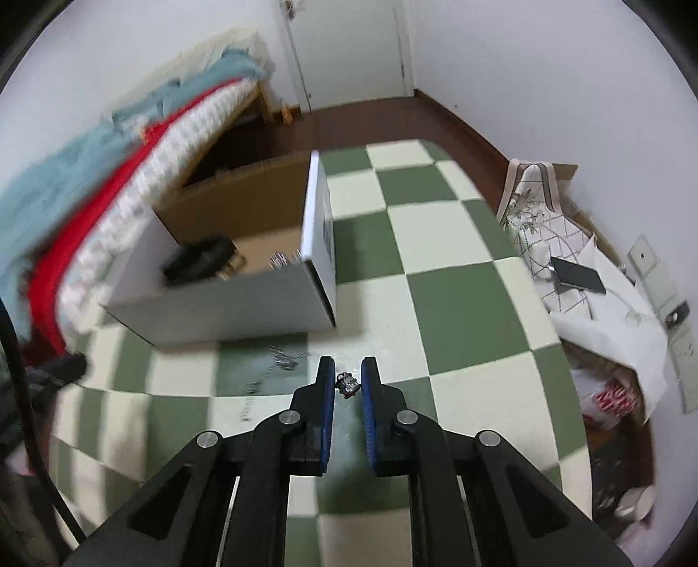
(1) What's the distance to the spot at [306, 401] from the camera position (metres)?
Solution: 0.086 m, roughly.
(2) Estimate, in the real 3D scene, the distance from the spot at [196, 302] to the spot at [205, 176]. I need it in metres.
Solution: I get 1.705 m.
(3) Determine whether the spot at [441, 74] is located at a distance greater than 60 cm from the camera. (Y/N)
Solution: Y
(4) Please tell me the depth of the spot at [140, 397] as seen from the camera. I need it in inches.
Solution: 6.9 in from the camera.
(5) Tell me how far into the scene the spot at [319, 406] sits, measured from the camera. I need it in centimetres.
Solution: The depth is 8.2 cm.
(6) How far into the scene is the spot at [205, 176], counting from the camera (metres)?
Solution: Approximately 1.432 m.
